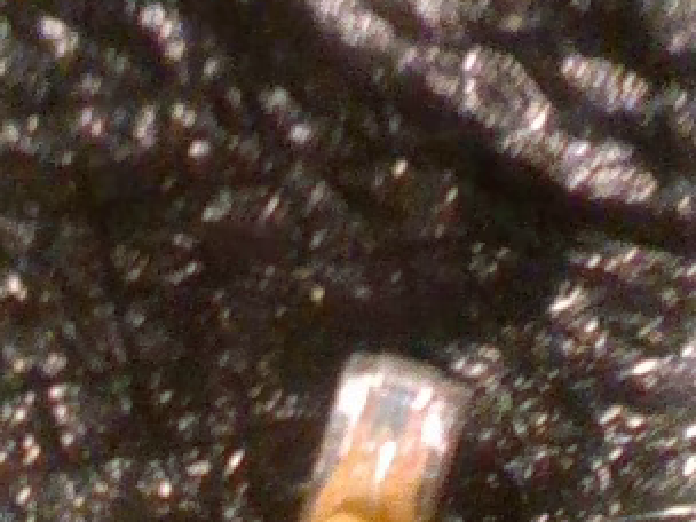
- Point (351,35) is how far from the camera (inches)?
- Estimated at 5.1 in.
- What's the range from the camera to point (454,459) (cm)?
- Roughly 14.5 cm from the viewpoint.
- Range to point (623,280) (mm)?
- Depth: 140 mm.
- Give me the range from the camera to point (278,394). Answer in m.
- It's roughly 0.140 m from the lens.
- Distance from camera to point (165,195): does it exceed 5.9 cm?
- yes
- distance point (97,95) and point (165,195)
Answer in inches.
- It's about 0.4 in.
